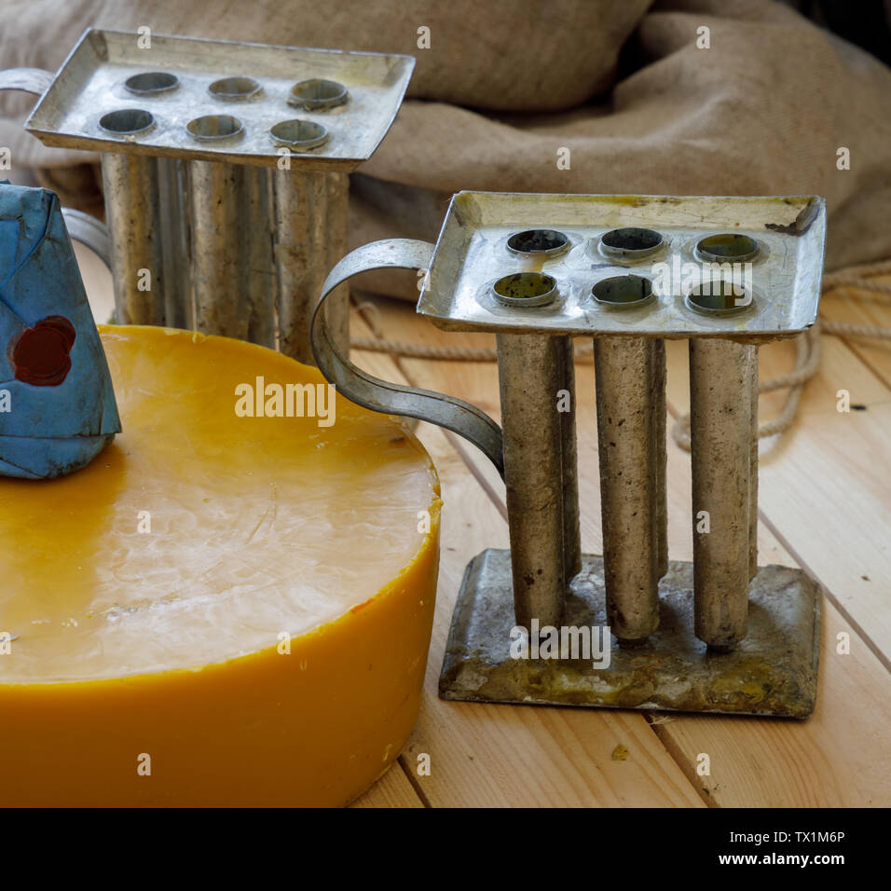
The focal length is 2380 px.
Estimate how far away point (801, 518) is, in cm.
134.6
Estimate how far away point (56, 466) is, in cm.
116.8
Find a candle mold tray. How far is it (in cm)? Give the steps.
Pixel: (624, 253)
Opposite edges: (431, 265), (821, 265)
Size in pixels = 821 - 431 = 390 px
Real size ≈ 18.6 cm
Distance from the camera = focal length * real size / size in pixels = 2380 * 18.6 / 390 = 113.5 cm
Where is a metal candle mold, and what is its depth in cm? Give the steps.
Pixel: (532, 446)
Opposite edges: (576, 196), (656, 708)
Size in pixels = sqrt((656 - 576)^2 + (708 - 196)^2) = 518 px
Real size ≈ 25.3 cm
Distance from the camera = focal length * real size / size in pixels = 2380 * 25.3 / 518 = 116.2 cm
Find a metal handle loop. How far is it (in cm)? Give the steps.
Pixel: (386, 390)
Opposite edges: (337, 263), (500, 474)
Size in pixels = sqrt((500 - 337)^2 + (474 - 263)^2) = 267 px
Real size ≈ 13.3 cm
Distance from the camera = focal length * real size / size in pixels = 2380 * 13.3 / 267 = 118.6 cm
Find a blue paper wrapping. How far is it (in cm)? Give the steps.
Pixel: (23, 346)
Opposite edges: (9, 184), (34, 476)
Size in pixels = sqrt((34 - 9)^2 + (476 - 184)^2) = 293 px
Real size ≈ 14.3 cm
Distance from the camera = focal length * real size / size in pixels = 2380 * 14.3 / 293 = 116.2 cm
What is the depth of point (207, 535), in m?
1.133
